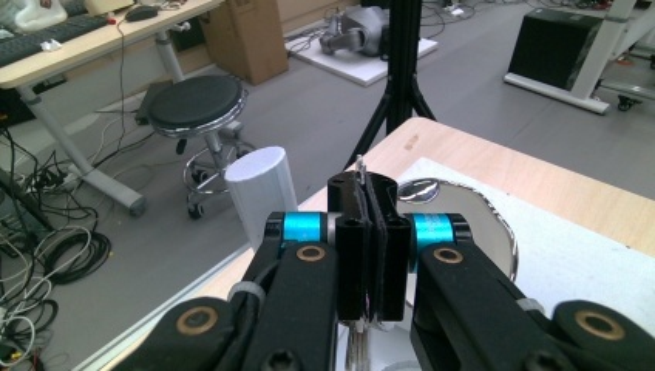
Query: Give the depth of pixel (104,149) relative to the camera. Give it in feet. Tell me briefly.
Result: About 5.7 feet from the camera.
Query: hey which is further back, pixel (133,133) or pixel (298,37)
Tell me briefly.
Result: Looks like pixel (298,37).
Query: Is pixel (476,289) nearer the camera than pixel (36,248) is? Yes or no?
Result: Yes
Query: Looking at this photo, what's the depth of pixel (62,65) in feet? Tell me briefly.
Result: Roughly 3.1 feet.
